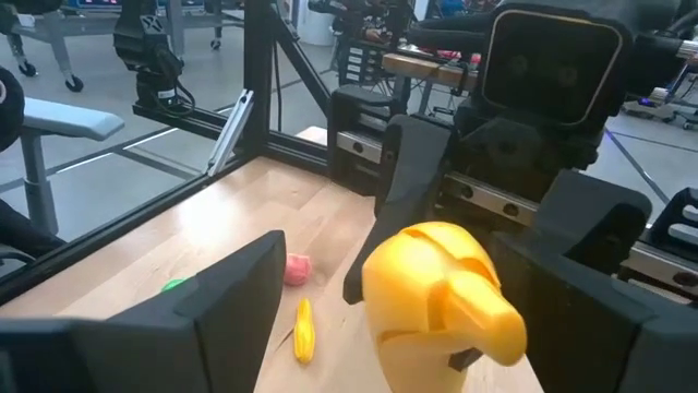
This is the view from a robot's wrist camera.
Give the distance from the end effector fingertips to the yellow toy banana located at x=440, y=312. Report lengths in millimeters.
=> 41
